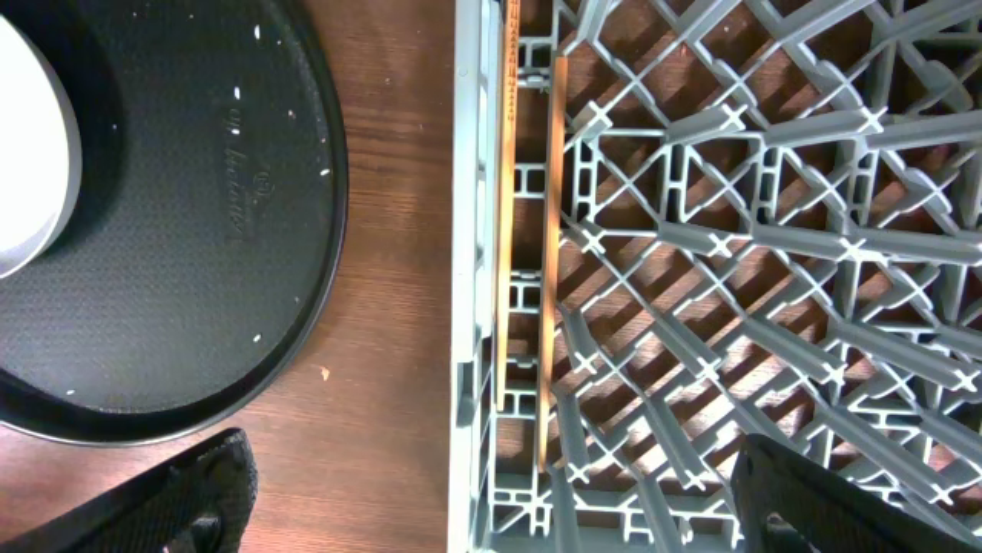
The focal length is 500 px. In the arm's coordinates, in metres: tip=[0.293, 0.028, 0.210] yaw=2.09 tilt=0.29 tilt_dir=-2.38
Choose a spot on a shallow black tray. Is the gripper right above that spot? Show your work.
Shallow black tray: at (158, 315)
Going straight down, the gripper lands at: (511, 285)
Error right in the image ≈ -0.239 m
Error up in the image ≈ -0.029 m
Image right, in the arm's axes = (cos(yaw), sin(yaw)) = (cos(2.09), sin(2.09)) = (-0.496, 0.868)
Image up, in the arm's axes = (-sin(yaw), cos(yaw)) = (-0.868, -0.496)
Move = error right × image right + error up × image up = -0.239 × (-0.496, 0.868) + (-0.029) × (-0.868, -0.496) = (0.144, -0.193) m
Goal = tip + move = (0.293, 0.028) + (0.144, -0.193) = (0.437, -0.165) m
Distance to move = √(0.144² + (-0.193)²) = 0.241 m
Lined up (within 0.02 m)? 0.241 ≥ 0.02, so no
